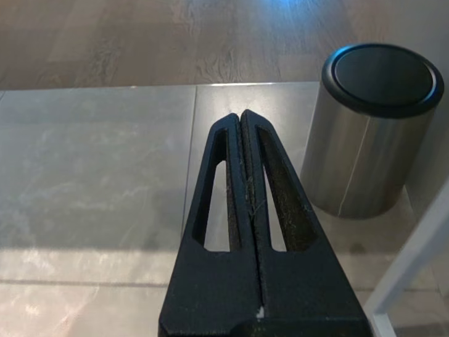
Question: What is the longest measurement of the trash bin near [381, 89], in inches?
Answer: 14.0 in

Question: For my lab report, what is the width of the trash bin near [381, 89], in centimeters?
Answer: 19.5 cm

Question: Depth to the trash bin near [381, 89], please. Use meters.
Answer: 0.670 m

